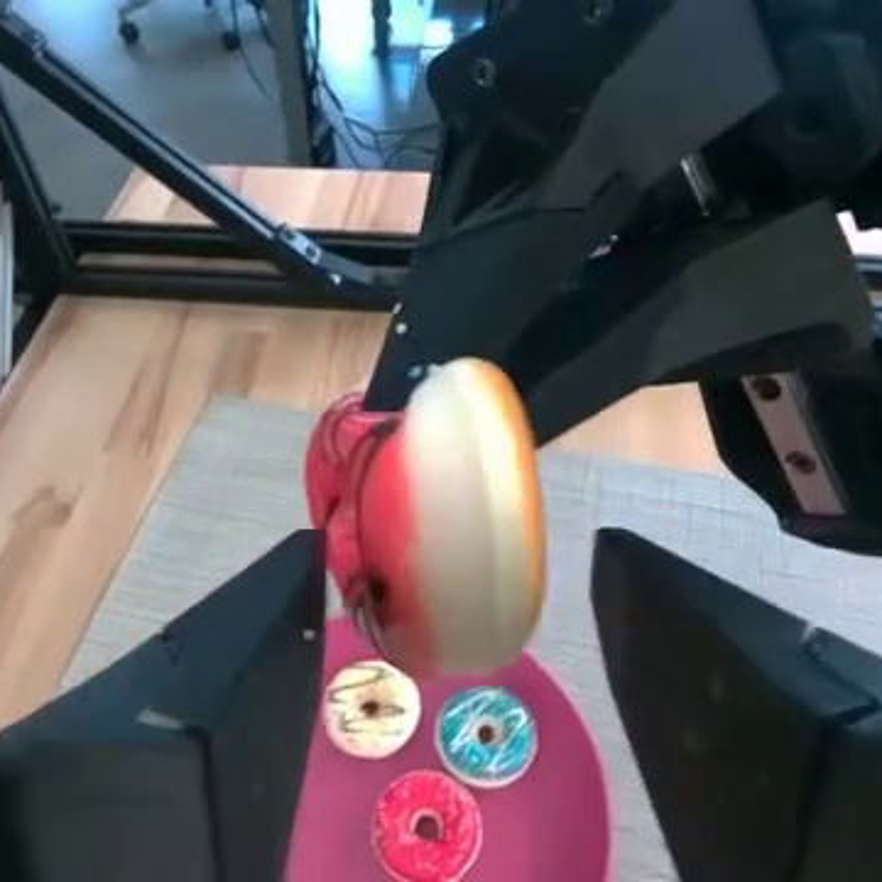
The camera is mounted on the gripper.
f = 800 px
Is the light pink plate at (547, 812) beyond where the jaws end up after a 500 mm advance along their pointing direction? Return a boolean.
false
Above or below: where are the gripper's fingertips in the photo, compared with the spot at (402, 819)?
above
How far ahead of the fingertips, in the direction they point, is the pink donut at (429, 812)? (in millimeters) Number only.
192
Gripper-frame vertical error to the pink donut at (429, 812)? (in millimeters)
down: 237
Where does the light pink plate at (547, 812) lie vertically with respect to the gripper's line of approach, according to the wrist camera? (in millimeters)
down: 243
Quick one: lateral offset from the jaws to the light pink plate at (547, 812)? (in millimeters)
right: 57
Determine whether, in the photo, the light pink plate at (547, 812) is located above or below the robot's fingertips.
below
